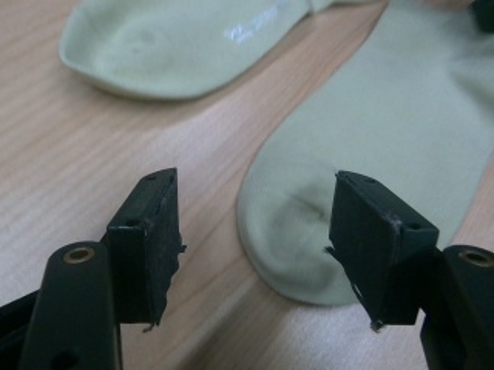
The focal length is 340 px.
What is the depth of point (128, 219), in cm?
7.1
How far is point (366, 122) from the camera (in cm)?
14.7
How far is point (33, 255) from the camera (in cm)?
10.9
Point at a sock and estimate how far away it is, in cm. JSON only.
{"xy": [406, 121], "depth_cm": 15.0}
